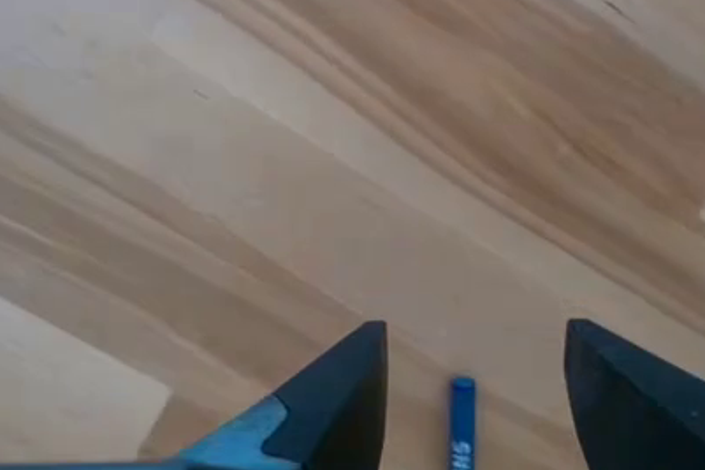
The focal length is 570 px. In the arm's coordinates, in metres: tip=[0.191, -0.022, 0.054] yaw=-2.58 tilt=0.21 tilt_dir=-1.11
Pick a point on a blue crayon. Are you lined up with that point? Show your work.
Blue crayon: pixel (461, 455)
Where the gripper would land: (457, 270)
Gap right in the image ≈ 0.002 m
Gap up in the image ≈ -0.063 m
Image right, in the arm's axes = (cos(yaw), sin(yaw)) = (cos(-2.58), sin(-2.58)) = (-0.846, -0.533)
Image up, in the arm's axes = (-sin(yaw), cos(yaw)) = (0.533, -0.846)
Move = gap right · image right + gap up · image up = 0.002 · (-0.846, -0.533) + (-0.063) · (0.533, -0.846) = (-0.035, 0.052) m
New position = tip + move = (0.191, -0.022) + (-0.035, 0.052) = (0.156, 0.030) m
Length of the move = √((-0.035)² + 0.052²) = 0.063 m
Lined up (within 0.02 m)? 0.063 ≥ 0.02, so no
